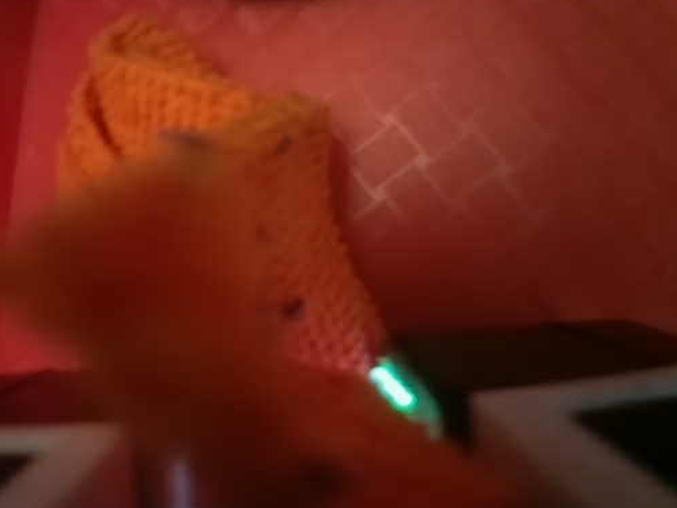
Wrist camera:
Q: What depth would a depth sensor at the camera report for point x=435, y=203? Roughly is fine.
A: Approx. 8cm.
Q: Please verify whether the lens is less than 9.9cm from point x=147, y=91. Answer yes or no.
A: Yes.
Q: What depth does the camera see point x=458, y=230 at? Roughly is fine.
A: Approx. 8cm.
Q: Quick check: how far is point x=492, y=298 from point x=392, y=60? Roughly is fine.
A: Approx. 4cm.
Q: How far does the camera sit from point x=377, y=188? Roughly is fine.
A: Approx. 8cm.
